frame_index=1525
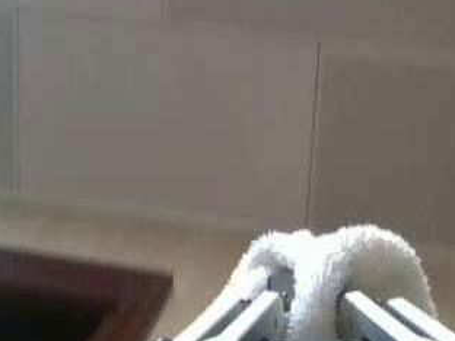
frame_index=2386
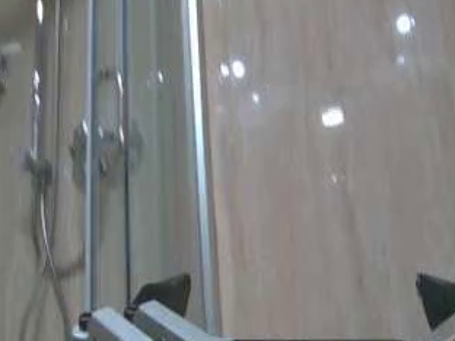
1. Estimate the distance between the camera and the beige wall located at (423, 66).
113.1cm
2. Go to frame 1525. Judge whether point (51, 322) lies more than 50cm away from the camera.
yes
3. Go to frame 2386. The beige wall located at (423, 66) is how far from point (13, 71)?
118.3cm
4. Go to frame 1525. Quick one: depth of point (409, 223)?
89.1cm
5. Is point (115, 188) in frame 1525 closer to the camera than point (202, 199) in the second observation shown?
yes
